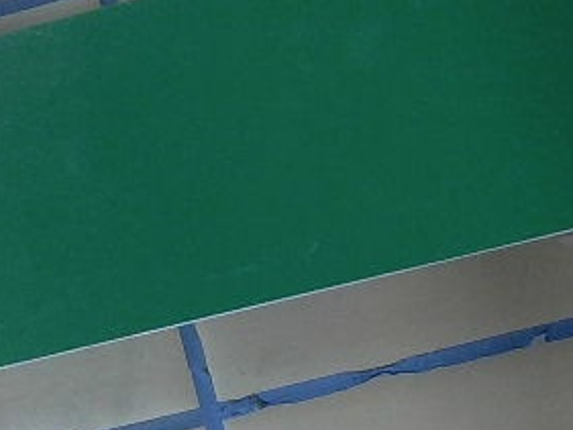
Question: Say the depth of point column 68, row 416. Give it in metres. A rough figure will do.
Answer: Approximately 0.51 metres.

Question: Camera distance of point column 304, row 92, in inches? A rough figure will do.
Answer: Approximately 17 inches.

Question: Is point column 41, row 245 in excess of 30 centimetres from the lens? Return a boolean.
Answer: True

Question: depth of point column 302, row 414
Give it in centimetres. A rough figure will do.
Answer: Approximately 50 centimetres.

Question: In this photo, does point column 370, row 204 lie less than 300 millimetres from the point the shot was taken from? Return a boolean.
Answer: False

